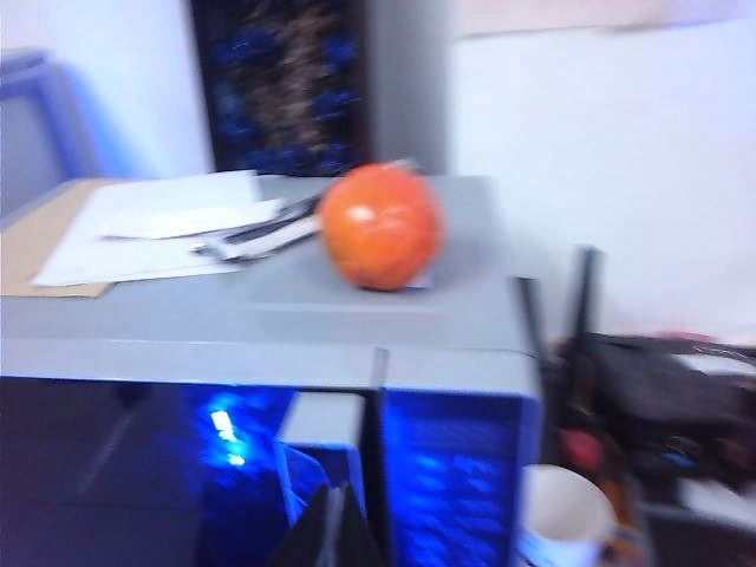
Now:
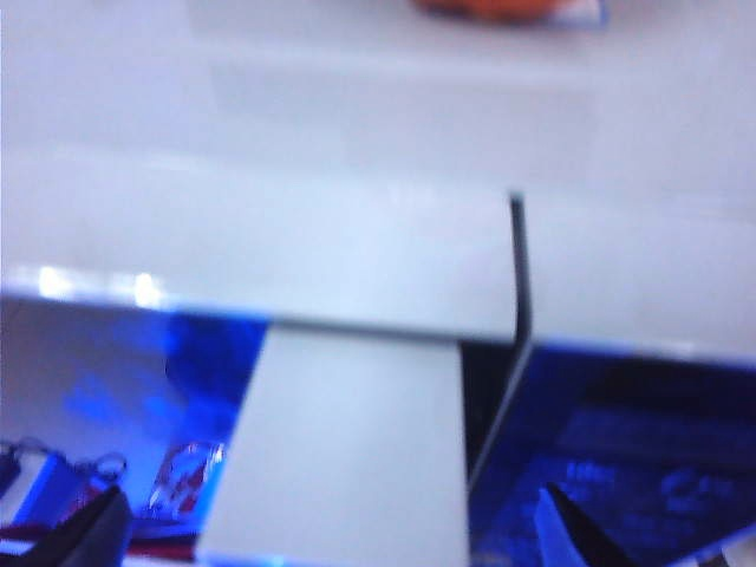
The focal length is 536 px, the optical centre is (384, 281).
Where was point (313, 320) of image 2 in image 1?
[312, 384]
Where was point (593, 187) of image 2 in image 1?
[406, 343]
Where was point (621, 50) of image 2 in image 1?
[430, 298]
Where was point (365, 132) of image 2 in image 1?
[332, 330]
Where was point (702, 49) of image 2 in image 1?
[461, 296]
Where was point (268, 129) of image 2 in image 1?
[300, 331]
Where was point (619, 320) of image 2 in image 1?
[404, 378]
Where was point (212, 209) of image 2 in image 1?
[281, 355]
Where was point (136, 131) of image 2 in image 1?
[255, 334]
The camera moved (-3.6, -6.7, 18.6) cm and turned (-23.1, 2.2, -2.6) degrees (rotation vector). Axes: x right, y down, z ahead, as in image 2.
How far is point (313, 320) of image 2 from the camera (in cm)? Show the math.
In image 1: (312, 384)
Lens distortion: small
With the camera's turn undone = (312, 384) rotated by (23.1, -2.2, 2.6) degrees = (290, 161)
Disparity in y = 161 - 320 = -159 px
Pixels from centre = 161 - 281 = -120 px
Depth = (focal length * move down - pixels from centre * move ahead) / disparity = (536 * (-6.7) - (-120) * 18.6) / (-159) = (-3591.2 - (-2232)) / (-159) = -1359.2 / (-159) = 8.5 cm
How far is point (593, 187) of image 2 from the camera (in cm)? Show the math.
In image 1: (406, 343)
Lens distortion: small
With the camera's turn undone = (406, 343) rotated by (23.1, -2.2, 2.6) degrees = (388, 123)
Disparity in x = 388 - 593 = -205 px
Pixels from centre = 388 - 384 = 4 px
Depth = (focal length * move right - pixels from centre * move ahead) / disparity = (536 * (-3.6) - 4 * 18.6) / (-205) = (-1929.6 - 74.4) / (-205) = -2004 / (-205) = 9.8 cm
